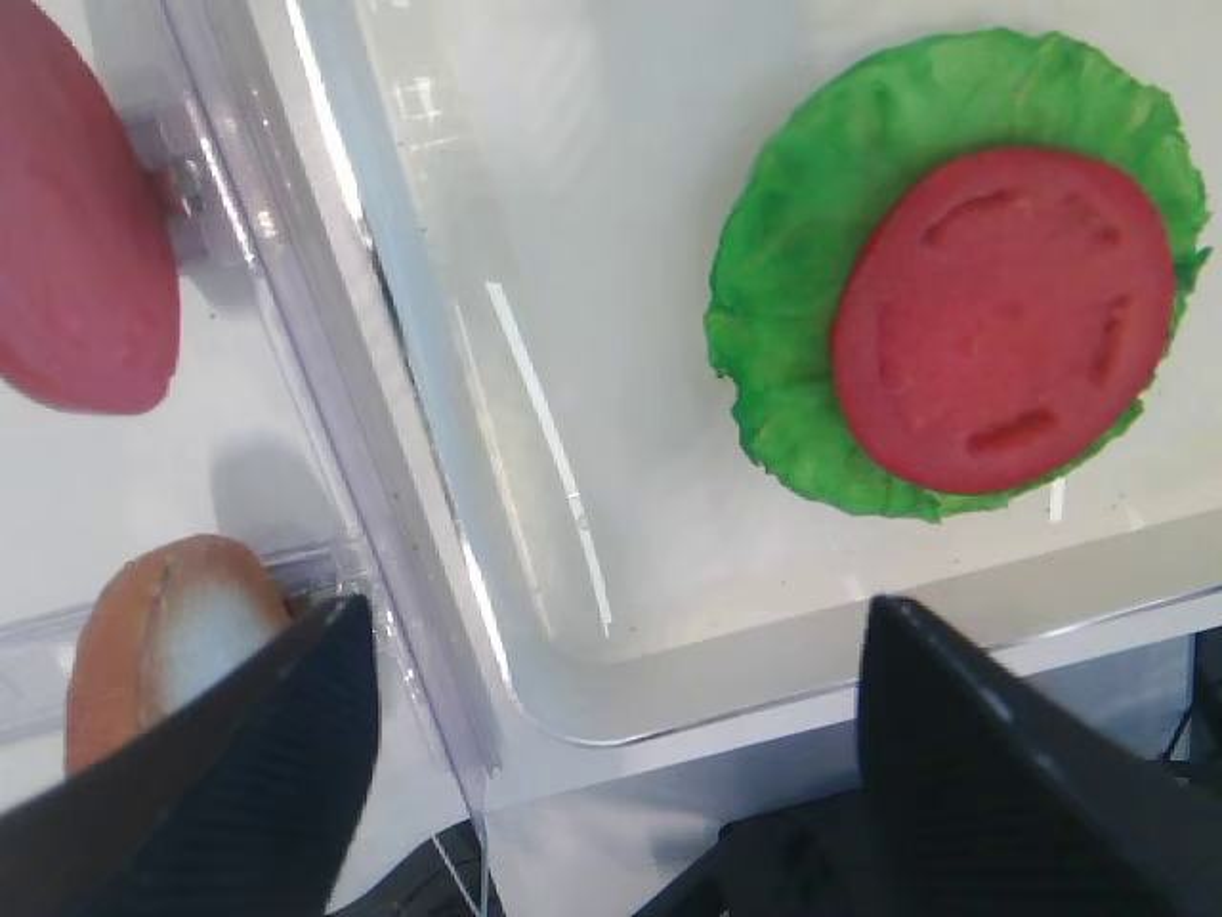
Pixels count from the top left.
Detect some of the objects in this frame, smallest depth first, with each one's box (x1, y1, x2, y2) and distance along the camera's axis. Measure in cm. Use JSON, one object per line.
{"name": "red oval toy food", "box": [0, 0, 179, 413], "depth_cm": 16.5}
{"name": "red oval toy food", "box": [832, 147, 1176, 495], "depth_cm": 20.7}
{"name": "green lettuce leaf", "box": [705, 29, 1209, 522], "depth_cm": 21.1}
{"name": "clear plastic container", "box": [302, 0, 1222, 745], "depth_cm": 22.5}
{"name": "clear plastic container", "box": [0, 0, 485, 812], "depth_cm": 24.2}

